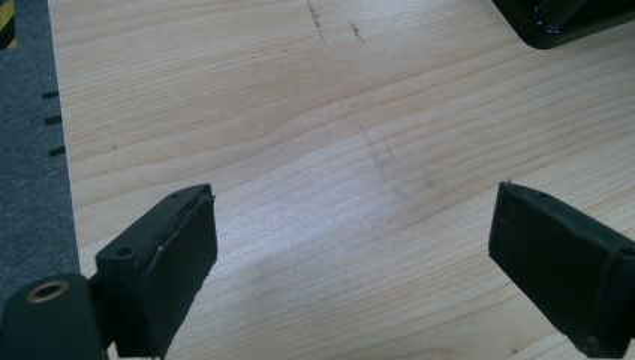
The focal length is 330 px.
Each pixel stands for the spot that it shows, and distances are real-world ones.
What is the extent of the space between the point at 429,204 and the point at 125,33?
196mm

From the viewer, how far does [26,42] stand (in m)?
0.917

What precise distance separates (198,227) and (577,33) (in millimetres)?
233

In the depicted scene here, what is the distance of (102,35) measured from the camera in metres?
0.188

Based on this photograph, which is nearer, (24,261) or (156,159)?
(156,159)

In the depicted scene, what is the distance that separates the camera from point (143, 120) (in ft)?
0.557

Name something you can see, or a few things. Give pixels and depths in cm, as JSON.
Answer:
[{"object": "rack", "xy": [553, 23], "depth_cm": 18.2}]

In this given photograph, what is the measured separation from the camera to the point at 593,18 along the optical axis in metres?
0.188

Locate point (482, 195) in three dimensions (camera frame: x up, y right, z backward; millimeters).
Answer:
(-8, 82, -160)

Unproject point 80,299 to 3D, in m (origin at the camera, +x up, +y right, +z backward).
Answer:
(-0.021, -0.042, -0.057)

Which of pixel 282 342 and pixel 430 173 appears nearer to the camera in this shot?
pixel 282 342

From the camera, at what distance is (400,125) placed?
0.567 ft

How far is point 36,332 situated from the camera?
0.166 ft

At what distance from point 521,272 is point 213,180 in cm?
13.1

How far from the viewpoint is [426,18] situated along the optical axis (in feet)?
0.653

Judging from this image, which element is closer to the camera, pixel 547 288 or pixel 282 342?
pixel 547 288

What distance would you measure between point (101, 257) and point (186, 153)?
11.1cm

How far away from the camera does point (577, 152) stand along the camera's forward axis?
170 millimetres
